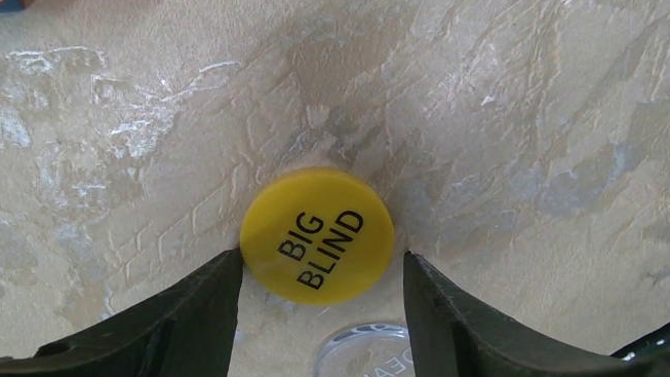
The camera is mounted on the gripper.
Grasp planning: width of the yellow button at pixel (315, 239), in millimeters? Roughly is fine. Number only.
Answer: 50
